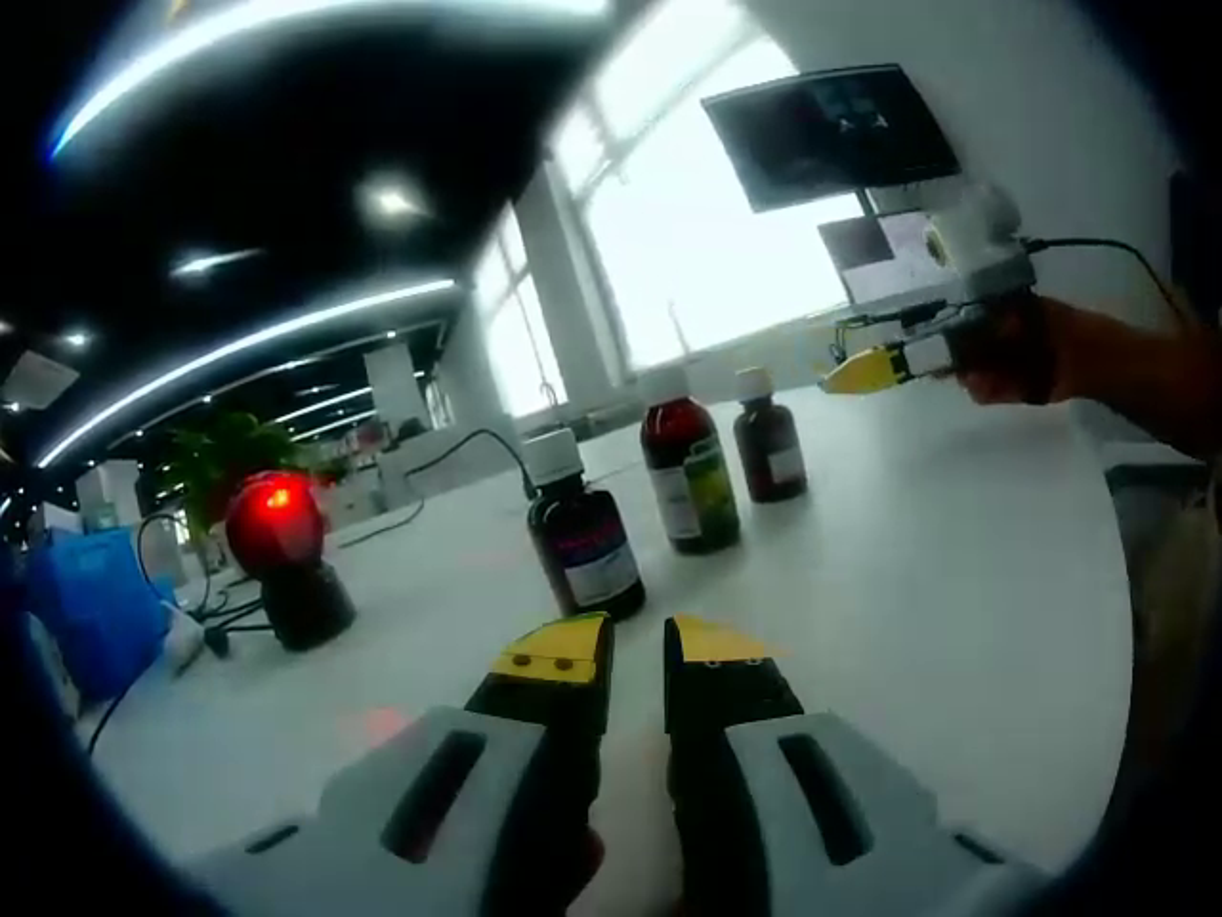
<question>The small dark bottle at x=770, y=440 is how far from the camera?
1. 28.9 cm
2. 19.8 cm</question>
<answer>1. 28.9 cm</answer>
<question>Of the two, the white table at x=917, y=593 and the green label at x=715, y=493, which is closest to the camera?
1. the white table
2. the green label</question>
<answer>1. the white table</answer>
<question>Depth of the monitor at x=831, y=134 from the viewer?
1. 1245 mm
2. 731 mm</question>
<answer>2. 731 mm</answer>
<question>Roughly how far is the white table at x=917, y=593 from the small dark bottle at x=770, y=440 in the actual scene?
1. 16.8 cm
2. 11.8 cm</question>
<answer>1. 16.8 cm</answer>
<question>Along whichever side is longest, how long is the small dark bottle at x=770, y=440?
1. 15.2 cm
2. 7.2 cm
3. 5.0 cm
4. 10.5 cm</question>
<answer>4. 10.5 cm</answer>
